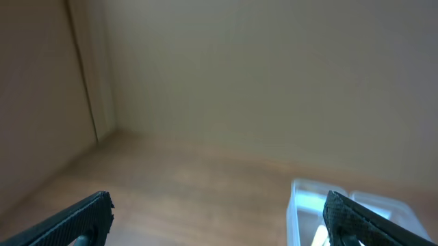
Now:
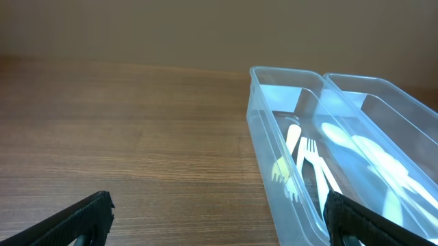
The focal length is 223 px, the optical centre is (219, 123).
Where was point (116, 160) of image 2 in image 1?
[197, 236]
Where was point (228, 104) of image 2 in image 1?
[275, 197]
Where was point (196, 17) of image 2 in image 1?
[259, 123]
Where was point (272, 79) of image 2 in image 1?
[308, 191]
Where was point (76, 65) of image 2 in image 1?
[173, 145]
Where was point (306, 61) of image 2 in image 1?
[348, 162]
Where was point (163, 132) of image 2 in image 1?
[226, 218]
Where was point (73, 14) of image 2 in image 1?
[177, 113]
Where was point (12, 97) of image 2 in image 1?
[138, 172]
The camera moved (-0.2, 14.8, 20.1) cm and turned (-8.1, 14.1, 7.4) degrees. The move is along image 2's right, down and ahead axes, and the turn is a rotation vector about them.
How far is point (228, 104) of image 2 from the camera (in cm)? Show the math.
Same point in image 1: (275, 197)
Lens distortion: small
With the camera's turn undone = (275, 197) rotated by (8.1, -14.1, -7.4) degrees = (225, 158)
Shift in y = 158 - 104 = 54 px
Pixels from centre = 158 - 123 = 35 px
Depth = (focal length * move down - pixels from centre * move ahead) / shift = (223 * 14.8 - 35 * 20.1) / 54 = (3300.4 - 703.5) / 54 = 2596.9 / 54 = 48.1 cm
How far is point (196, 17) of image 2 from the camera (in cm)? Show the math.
Same point in image 1: (259, 123)
Lens distortion: small
With the camera's turn undone = (259, 123) rotated by (8.1, -14.1, -7.4) degrees = (201, 90)
Shift in y = 90 - 17 = 73 px
Pixels from centre = 90 - 123 = -33 px
Depth = (focal length * move down - pixels from centre * move ahead) / shift = (223 * 14.8 - (-33) * 20.1) / 73 = (3300.4 - (-663.3)) / 73 = 3963.7 / 73 = 54.3 cm
